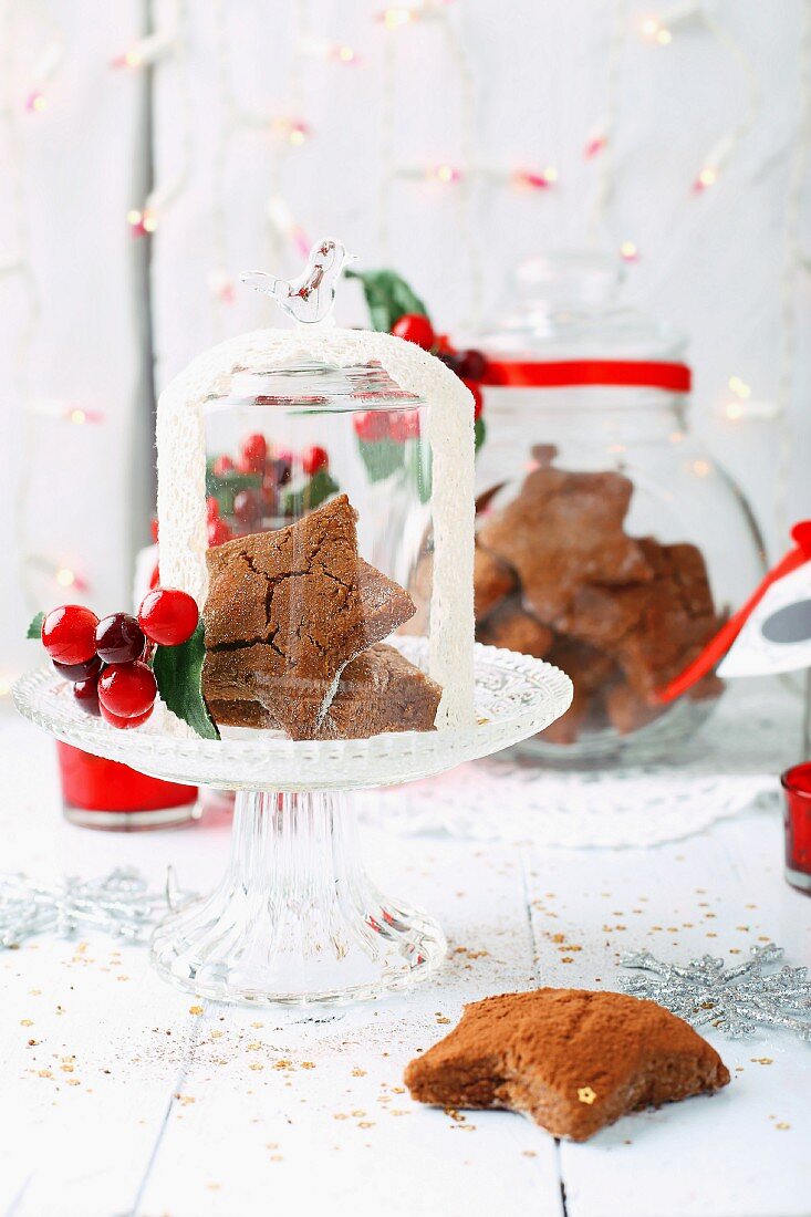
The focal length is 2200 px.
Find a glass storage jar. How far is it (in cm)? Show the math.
Location: (603, 513)
Endpoints: (563, 255), (640, 758)
Apparent span = √((640 - 563)² + (758 - 255)²) = 509 px
Real span ≈ 19.2 cm
Depth = focal length × real span / apparent span = 2200 × 19.2 / 509 = 83.0 cm
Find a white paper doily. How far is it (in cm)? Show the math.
Location: (612, 794)
Endpoints: (366, 817), (798, 751)
Apparent span = √((798 - 366)² + (817 - 751)²) = 437 px
Real span ≈ 16.1 cm
Depth = focal length × real span / apparent span = 2200 × 16.1 / 437 = 81.1 cm
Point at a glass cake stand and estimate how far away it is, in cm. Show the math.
Location: (302, 838)
Endpoints: (156, 929), (570, 701)
Apparent span = √((570 - 156)² + (929 - 701)²) = 473 px
Real span ≈ 14.2 cm
Depth = focal length × real span / apparent span = 2200 × 14.2 / 473 = 66.0 cm
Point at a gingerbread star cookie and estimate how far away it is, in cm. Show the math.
Location: (567, 1059)
Endpoints: (411, 1061), (720, 1059)
Apparent span = √((720 - 411)² + (1061 - 1059)²) = 309 px
Real span ≈ 8.3 cm
Depth = focal length × real span / apparent span = 2200 × 8.3 / 309 = 59.1 cm
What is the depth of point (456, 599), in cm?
66.1
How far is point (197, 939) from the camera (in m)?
0.67
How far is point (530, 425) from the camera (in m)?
0.84
